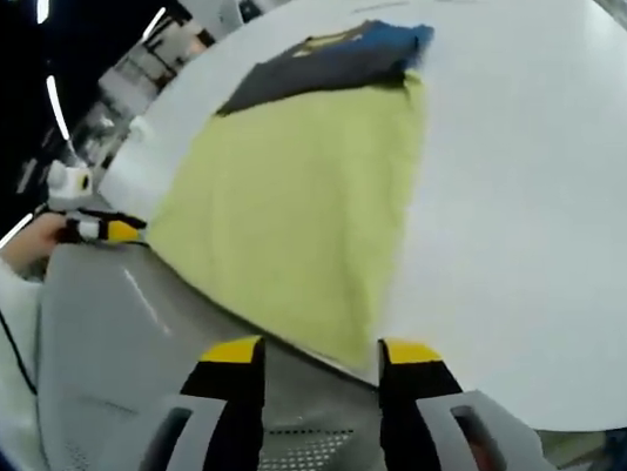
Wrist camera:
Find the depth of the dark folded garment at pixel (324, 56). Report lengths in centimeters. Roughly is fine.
approx. 29 centimeters
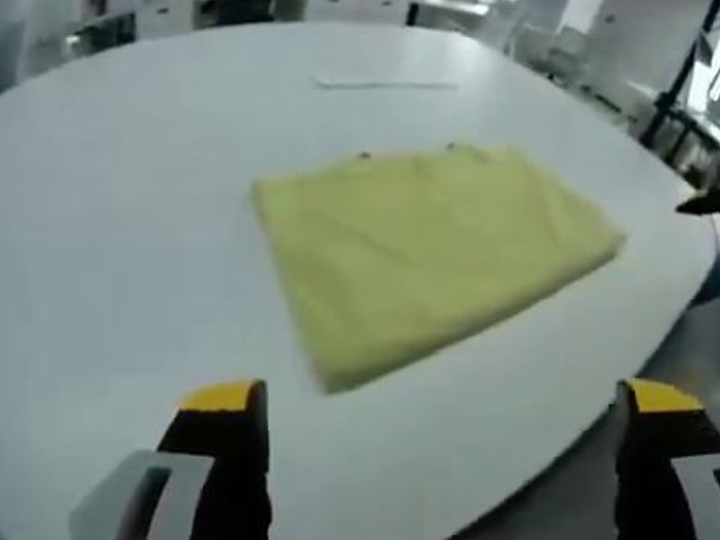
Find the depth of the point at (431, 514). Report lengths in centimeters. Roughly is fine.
approx. 16 centimeters
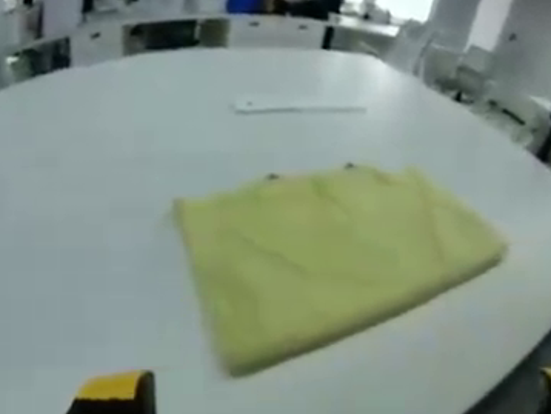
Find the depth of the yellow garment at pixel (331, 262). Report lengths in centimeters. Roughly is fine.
approx. 31 centimeters
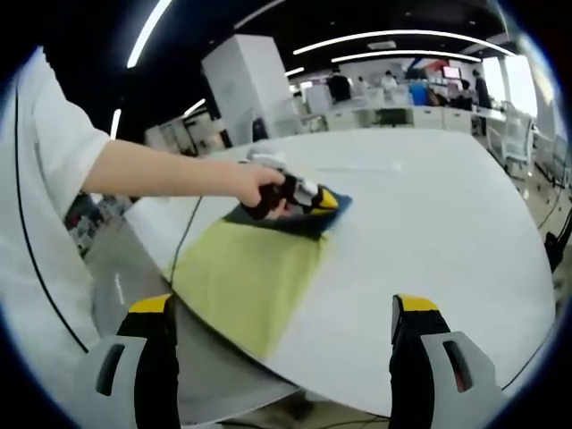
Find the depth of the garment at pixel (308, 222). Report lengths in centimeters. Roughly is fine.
approx. 41 centimeters
